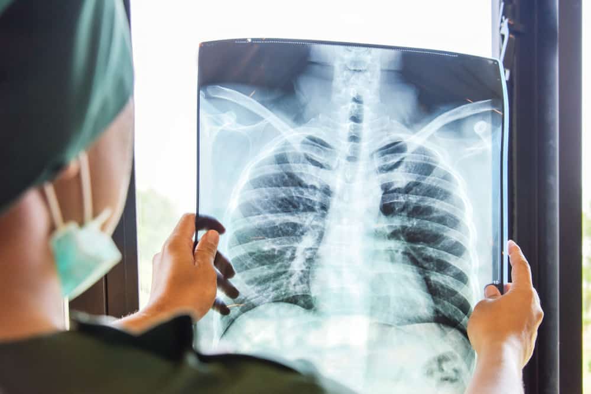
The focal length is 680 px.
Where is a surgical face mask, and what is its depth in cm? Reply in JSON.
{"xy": [80, 242], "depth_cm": 62.1}
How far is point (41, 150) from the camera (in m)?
0.562
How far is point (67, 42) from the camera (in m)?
0.574
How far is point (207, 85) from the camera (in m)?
0.920
